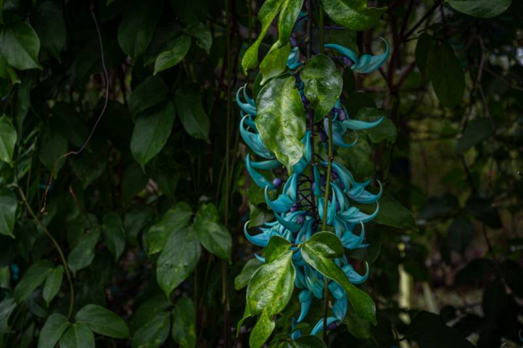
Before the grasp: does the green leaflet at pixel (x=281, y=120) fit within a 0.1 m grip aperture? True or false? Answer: True
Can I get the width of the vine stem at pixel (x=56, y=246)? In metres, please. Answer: Approximately 0.005 m
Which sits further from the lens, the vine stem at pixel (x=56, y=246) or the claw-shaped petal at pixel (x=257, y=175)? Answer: The vine stem
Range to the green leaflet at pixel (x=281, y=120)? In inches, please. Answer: Approximately 46.0 in
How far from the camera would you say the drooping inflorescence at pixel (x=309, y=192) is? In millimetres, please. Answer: Approximately 1323 mm
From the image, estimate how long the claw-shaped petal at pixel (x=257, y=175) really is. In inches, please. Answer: Approximately 2.3 in
